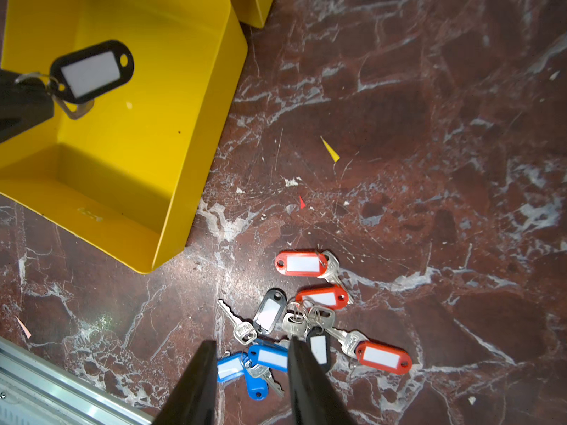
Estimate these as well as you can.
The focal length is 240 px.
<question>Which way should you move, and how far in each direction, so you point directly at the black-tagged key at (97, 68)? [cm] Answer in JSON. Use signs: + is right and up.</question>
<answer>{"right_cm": -7.4, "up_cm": 9.5}</answer>
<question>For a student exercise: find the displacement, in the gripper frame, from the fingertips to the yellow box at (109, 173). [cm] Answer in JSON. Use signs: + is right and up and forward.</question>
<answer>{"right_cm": -15.8, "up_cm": 0.8, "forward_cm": 18.9}</answer>
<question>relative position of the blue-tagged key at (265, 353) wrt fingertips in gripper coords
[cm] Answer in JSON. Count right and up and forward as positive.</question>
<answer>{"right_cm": 1.3, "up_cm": -13.9, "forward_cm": 9.6}</answer>
